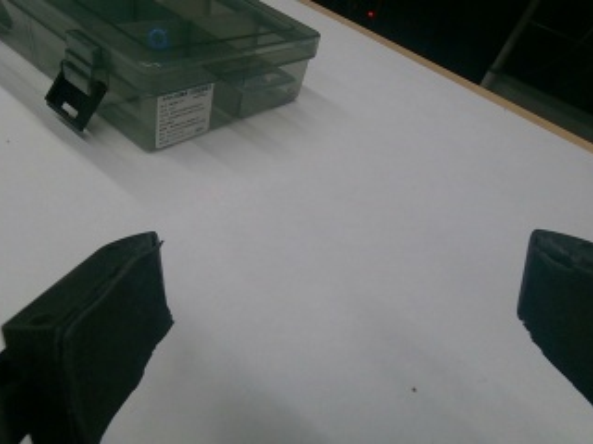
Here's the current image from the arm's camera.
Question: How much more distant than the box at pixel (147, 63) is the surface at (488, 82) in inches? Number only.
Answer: 53.5

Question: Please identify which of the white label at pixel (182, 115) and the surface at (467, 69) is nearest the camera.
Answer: white label at pixel (182, 115)

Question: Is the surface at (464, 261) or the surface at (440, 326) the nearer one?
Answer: surface at (440, 326)

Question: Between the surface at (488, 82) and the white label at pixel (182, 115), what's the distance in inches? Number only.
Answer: 63.9

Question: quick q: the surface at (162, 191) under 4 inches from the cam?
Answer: No

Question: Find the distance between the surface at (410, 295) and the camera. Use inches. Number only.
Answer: 6.9

